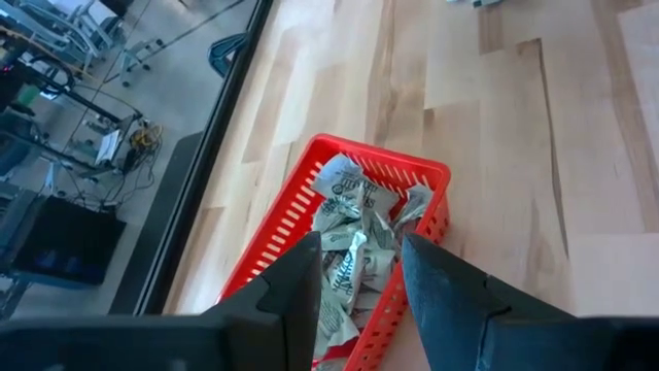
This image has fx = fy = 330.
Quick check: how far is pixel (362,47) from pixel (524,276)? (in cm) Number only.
27.5
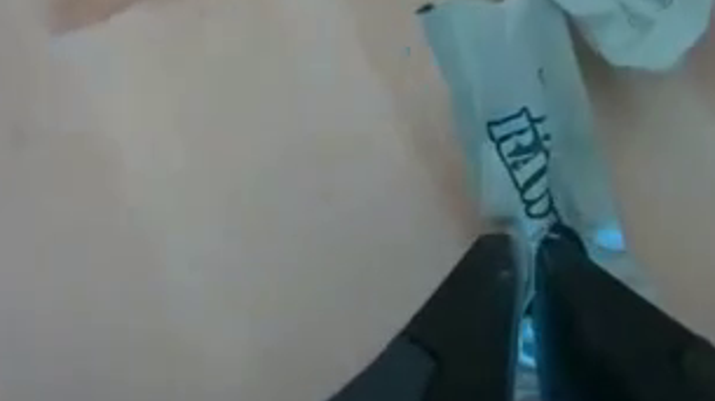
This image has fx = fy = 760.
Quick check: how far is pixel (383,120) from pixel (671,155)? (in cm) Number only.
4.6
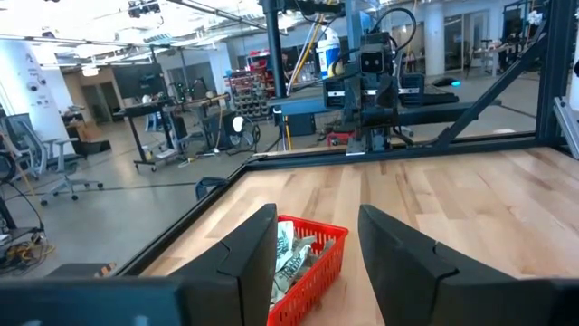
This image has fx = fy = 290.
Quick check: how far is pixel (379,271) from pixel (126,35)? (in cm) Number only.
452.7
